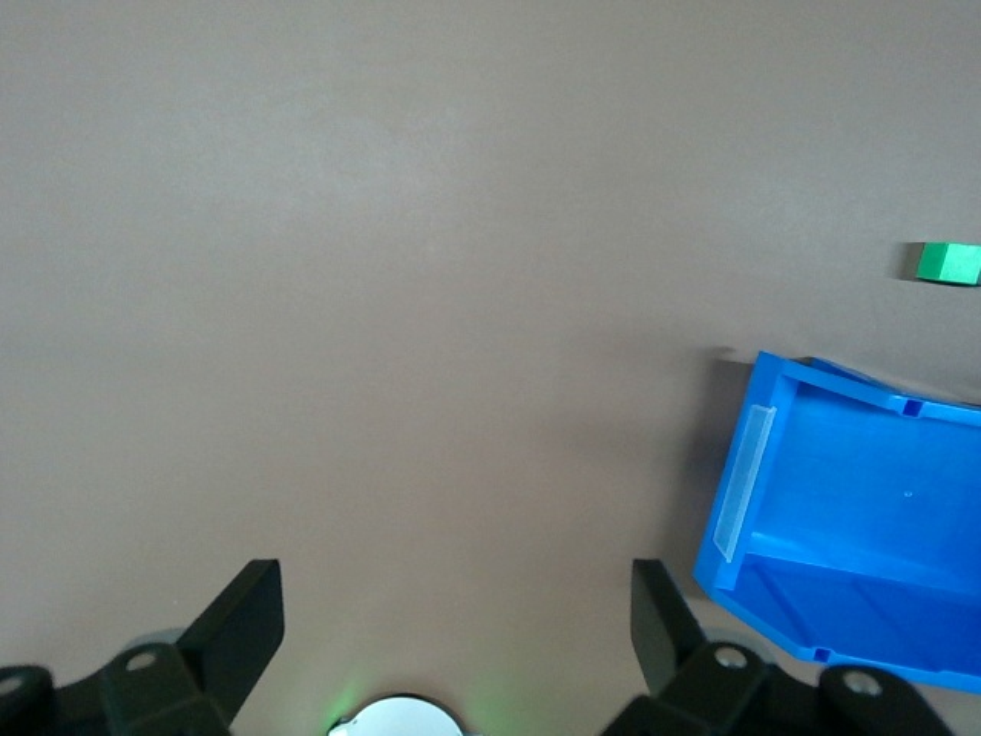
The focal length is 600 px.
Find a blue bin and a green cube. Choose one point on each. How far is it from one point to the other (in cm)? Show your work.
Blue bin: pixel (843, 540), depth ≈ 63.1 cm
Green cube: pixel (944, 261), depth ≈ 54.1 cm
Gap across the image ≈ 28.4 cm
Depth gap = 63.1 − 54.1 = 9.0 cm
Distance = √(gap across the image² + depth gap²) = √(28.4² + 9.0²) = 29.8 cm
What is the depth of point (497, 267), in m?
0.593
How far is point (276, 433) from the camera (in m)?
0.642
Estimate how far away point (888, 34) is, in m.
0.530
